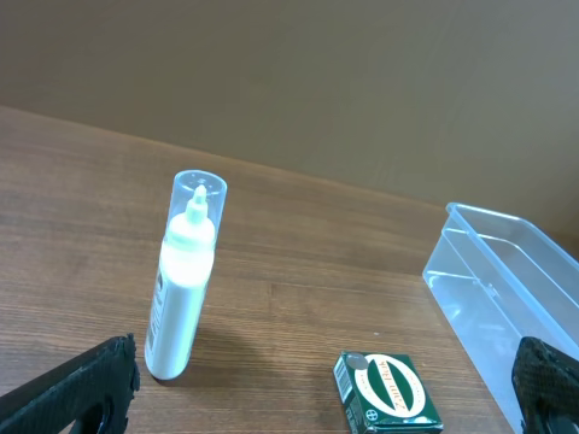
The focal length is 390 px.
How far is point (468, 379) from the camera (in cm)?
35.8
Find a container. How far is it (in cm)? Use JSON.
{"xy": [515, 291], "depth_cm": 34.3}
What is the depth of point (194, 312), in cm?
24.0
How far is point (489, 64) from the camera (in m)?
0.583
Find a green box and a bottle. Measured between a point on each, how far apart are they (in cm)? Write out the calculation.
Green box: at (384, 397), depth ≈ 27.7 cm
Bottle: at (186, 263), depth ≈ 21.9 cm
Difference in the image plane ≈ 15.7 cm
Depth difference = 27.7 − 21.9 = 5.8 cm
Straight-line distance = √(difference in the image plane² + depth difference²) = √(15.7² + 5.8²) = 16.7 cm
